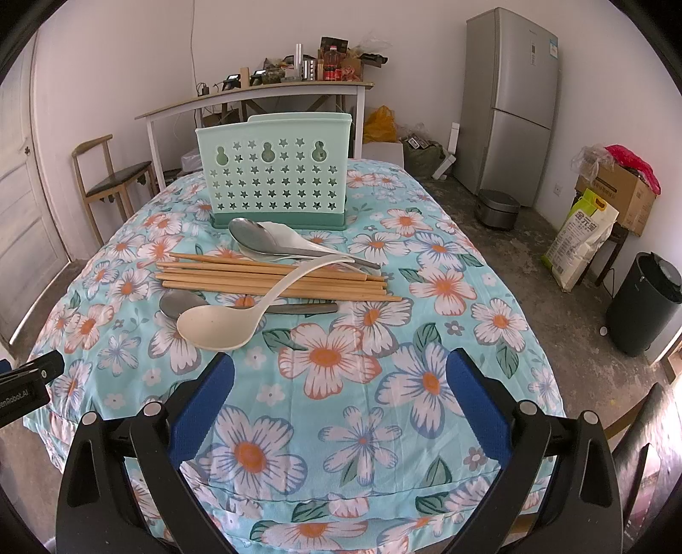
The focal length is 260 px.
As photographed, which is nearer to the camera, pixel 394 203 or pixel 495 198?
pixel 394 203

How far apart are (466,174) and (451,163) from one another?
176 mm

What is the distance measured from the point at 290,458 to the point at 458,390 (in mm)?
103

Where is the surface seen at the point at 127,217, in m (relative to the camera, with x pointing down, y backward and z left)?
(-0.457, -1.381, 1.489)

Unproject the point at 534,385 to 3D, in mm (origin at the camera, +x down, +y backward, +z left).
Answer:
(84, -155, -159)

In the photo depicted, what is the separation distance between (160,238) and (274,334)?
8.96 inches

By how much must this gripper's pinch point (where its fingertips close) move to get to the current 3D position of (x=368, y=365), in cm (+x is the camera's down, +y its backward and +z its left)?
(2.3, -5.2, -2.1)

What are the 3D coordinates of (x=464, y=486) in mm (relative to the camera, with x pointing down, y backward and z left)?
(124, -109, -77)

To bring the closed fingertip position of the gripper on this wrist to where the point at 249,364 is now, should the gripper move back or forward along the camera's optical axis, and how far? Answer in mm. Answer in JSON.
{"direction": "forward", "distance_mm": 47}

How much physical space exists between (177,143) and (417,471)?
2.615 m

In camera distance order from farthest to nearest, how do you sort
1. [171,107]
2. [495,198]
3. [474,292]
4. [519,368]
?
1. [495,198]
2. [171,107]
3. [474,292]
4. [519,368]

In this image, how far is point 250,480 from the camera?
11.3 cm

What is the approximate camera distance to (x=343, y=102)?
65.31 inches

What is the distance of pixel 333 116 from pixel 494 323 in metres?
0.294

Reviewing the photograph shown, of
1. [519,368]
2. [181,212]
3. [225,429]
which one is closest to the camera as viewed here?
[225,429]

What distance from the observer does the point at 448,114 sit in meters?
1.836

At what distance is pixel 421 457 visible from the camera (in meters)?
0.126

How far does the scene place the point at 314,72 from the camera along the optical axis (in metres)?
1.129

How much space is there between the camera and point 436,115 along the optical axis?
1.857 meters

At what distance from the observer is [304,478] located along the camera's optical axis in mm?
118

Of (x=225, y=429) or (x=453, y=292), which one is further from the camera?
(x=453, y=292)

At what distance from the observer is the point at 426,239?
0.986 feet

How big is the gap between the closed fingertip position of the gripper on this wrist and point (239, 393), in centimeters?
8.2

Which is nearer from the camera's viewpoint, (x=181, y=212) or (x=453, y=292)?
(x=453, y=292)

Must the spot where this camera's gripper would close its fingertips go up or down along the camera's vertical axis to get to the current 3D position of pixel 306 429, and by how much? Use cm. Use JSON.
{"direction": "down", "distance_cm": 5.4}

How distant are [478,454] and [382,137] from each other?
2.049 meters

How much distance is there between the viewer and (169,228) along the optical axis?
30.4 centimetres
